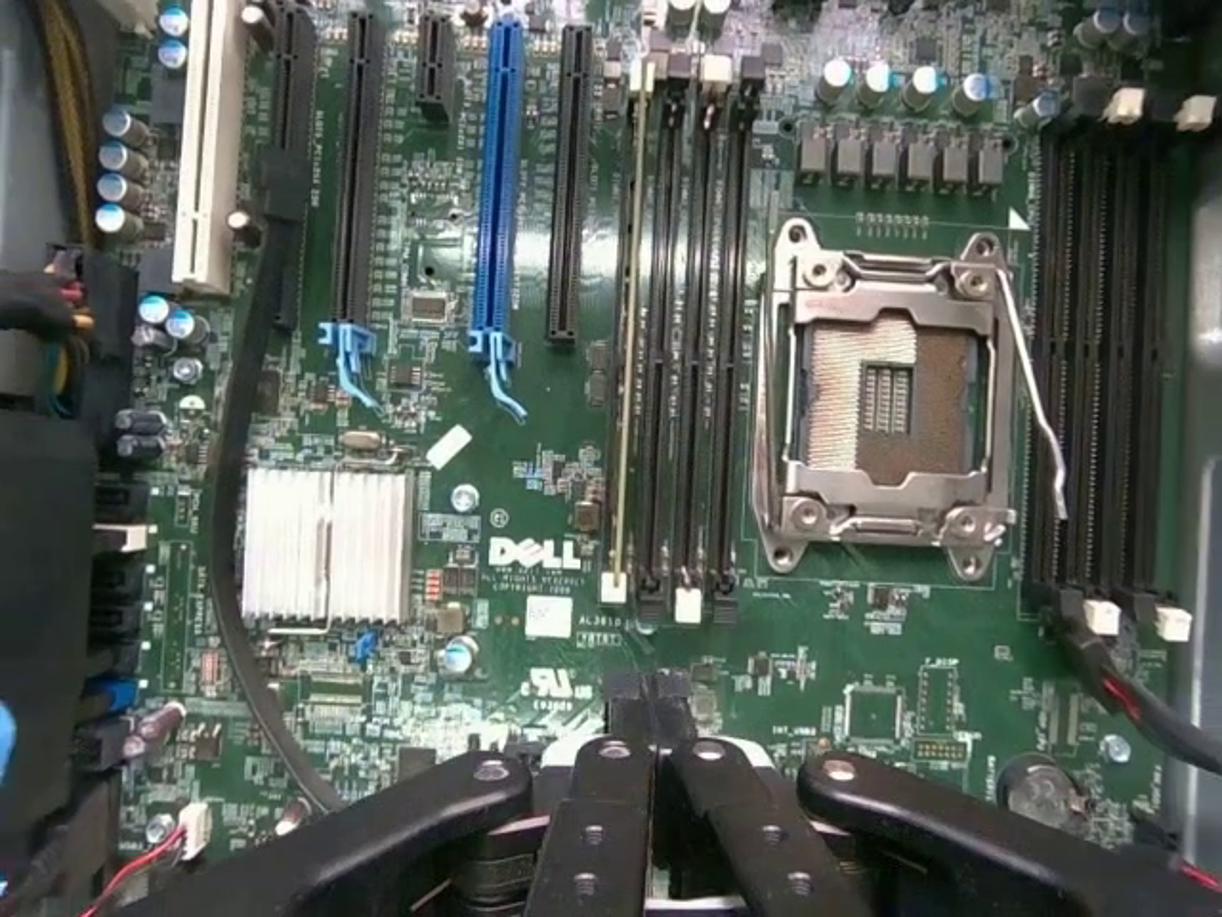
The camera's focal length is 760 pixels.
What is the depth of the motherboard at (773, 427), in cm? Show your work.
True size ≈ 30.4 cm
Endpoints: (128, 427), (1175, 427)
Apparent size = 1175 - 128 = 1047 px
Depth = focal length · true size / apparent size = 760 · 30.4 / 1047 = 22.1 cm
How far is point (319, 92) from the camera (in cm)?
21.9
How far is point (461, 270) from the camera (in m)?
0.22
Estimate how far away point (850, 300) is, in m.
0.22
